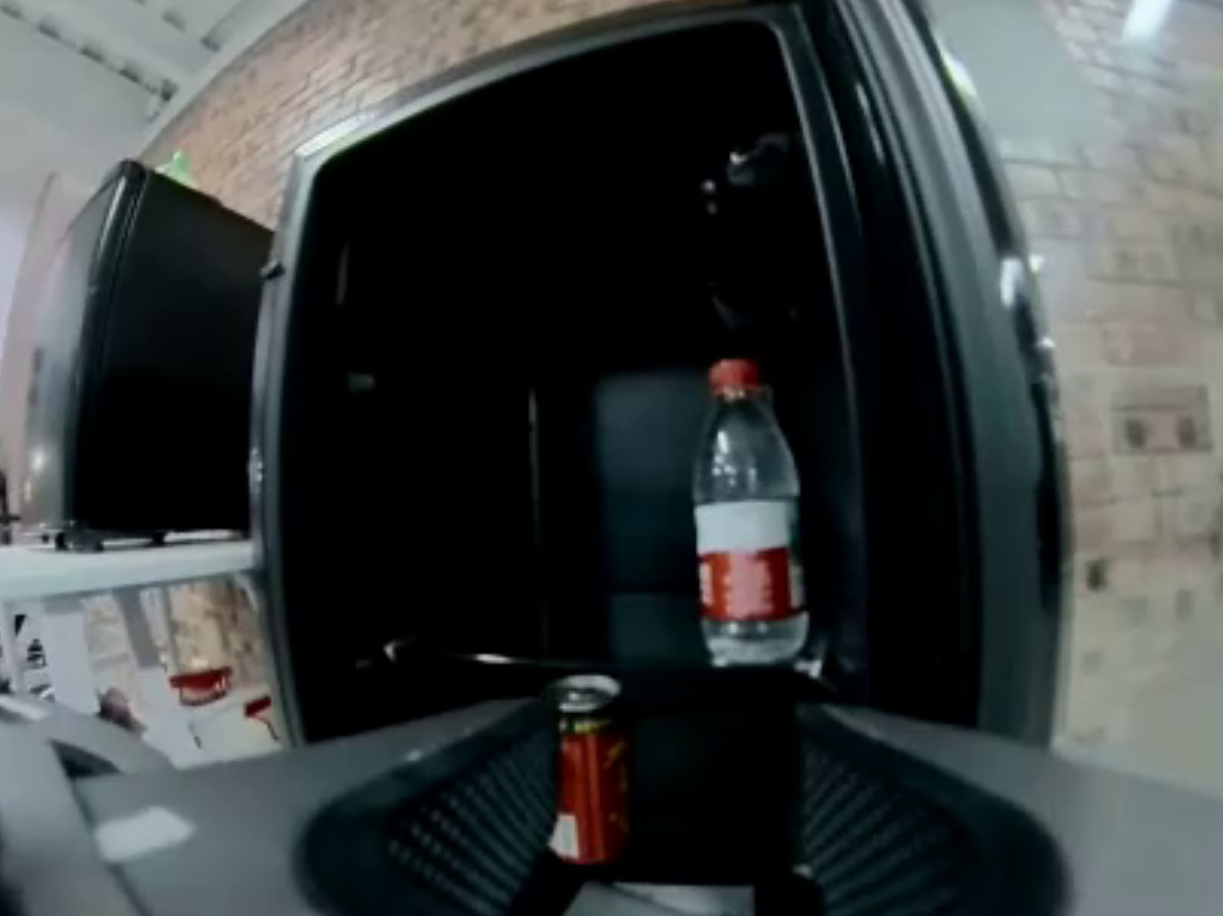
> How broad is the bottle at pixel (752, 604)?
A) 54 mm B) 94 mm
A
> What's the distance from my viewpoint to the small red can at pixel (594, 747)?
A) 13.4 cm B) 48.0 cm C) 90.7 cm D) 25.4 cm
D
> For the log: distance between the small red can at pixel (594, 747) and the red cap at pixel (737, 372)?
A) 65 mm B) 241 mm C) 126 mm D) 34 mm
B
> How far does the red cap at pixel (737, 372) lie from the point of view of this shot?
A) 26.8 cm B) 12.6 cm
A
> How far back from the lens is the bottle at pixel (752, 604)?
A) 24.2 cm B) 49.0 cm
A
